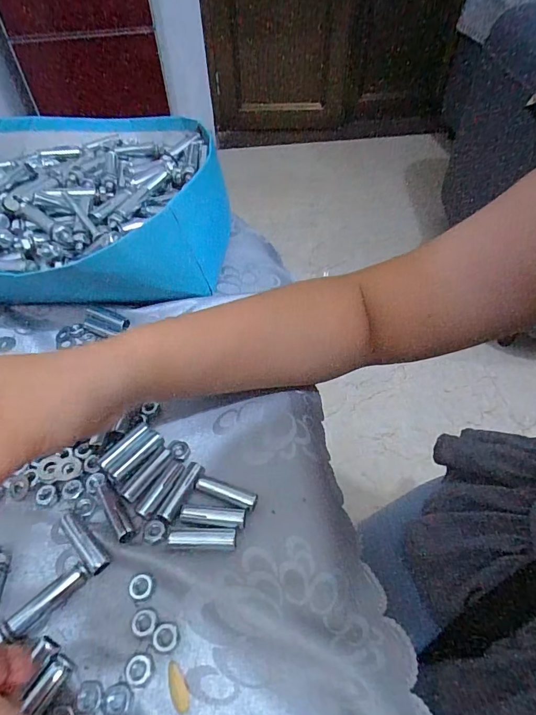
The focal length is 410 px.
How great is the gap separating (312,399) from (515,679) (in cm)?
27.3

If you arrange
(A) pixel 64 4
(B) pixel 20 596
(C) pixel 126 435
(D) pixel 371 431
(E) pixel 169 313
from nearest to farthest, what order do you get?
(B) pixel 20 596, (C) pixel 126 435, (E) pixel 169 313, (A) pixel 64 4, (D) pixel 371 431

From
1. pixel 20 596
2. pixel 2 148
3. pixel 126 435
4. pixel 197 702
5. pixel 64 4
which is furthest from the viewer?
pixel 64 4

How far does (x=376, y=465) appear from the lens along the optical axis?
109.0 centimetres

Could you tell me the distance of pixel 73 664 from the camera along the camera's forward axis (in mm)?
209

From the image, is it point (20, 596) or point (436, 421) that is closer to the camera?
point (20, 596)

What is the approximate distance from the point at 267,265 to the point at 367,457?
0.809 meters

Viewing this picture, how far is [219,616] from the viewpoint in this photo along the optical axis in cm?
22.0

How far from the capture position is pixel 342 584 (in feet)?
0.767

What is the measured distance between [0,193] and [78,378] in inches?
10.77

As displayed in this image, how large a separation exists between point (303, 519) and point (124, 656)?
118 millimetres

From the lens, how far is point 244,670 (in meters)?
0.206

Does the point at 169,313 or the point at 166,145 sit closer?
the point at 169,313

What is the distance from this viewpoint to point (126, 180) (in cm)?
38.3

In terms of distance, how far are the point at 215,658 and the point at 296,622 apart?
0.144 feet

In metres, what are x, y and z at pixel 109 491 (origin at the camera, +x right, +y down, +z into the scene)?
(-0.099, 0.084, 0.257)

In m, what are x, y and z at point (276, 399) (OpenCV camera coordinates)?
(0.006, 0.032, 0.315)

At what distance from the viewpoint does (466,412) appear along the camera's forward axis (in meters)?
1.185

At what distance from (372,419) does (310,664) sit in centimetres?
100.1

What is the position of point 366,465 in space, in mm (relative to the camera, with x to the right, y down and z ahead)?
(260, 285, 1089)

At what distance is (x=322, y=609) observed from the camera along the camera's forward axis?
0.223 meters

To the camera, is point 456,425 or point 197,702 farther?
point 456,425

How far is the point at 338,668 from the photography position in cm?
20.5
